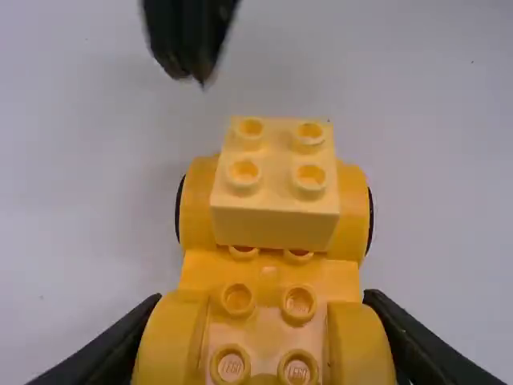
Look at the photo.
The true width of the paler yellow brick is 0.032m.
